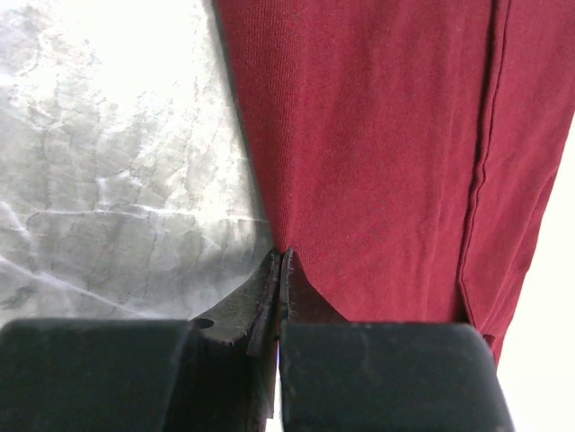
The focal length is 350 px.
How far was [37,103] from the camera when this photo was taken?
0.09 m

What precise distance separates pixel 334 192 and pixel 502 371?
0.45 metres

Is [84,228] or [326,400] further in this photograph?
[84,228]

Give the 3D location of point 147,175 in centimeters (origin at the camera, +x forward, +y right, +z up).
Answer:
(10.9, -4.5, 1.2)

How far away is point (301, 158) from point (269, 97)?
0.03 meters

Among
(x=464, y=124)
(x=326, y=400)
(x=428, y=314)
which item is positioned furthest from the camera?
(x=428, y=314)

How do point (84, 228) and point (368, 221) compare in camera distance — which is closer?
point (84, 228)

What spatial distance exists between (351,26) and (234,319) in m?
0.11

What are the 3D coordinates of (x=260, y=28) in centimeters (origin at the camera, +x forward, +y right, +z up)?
(10.5, -1.0, 5.5)

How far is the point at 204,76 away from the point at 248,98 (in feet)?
0.05

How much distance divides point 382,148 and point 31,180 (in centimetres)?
13.0

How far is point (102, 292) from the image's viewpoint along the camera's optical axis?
0.11 metres

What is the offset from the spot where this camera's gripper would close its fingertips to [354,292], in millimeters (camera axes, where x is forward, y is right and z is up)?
(35, 37, -23)

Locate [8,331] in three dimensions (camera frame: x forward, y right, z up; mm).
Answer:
(34, -27, -11)

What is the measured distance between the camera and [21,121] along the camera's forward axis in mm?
86

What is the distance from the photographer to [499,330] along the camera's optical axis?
332 millimetres

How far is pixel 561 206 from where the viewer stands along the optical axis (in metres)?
0.35

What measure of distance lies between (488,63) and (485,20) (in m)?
0.02

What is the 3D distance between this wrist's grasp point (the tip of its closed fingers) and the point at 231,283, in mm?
23

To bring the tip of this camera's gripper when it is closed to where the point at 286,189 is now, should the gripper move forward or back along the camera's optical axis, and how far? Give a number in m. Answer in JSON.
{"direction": "back", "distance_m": 0.019}

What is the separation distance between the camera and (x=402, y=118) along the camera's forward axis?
160mm

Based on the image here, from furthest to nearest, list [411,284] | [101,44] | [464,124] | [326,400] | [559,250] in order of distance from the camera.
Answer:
[559,250]
[411,284]
[464,124]
[101,44]
[326,400]

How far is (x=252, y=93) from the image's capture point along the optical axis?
0.11m

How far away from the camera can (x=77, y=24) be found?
0.09 meters

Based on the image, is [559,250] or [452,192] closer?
[452,192]

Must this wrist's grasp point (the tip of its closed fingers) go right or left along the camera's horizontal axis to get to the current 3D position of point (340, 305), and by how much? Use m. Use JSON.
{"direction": "right", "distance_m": 0.029}

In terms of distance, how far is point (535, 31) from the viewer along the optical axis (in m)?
0.20
